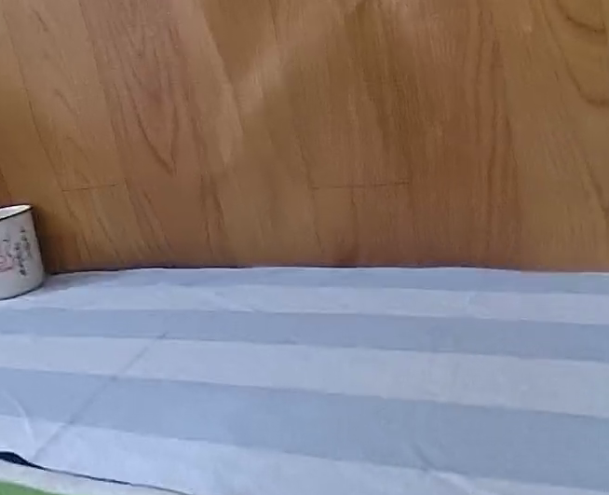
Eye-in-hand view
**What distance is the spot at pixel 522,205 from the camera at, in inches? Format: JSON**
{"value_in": 21.1}

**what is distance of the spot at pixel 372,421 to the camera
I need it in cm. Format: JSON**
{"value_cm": 33.9}

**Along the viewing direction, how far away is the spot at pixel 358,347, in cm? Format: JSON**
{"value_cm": 42.8}

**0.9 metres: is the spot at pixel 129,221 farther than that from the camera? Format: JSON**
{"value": false}

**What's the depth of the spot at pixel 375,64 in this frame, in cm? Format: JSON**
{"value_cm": 54.0}

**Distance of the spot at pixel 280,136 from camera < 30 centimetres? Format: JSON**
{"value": false}

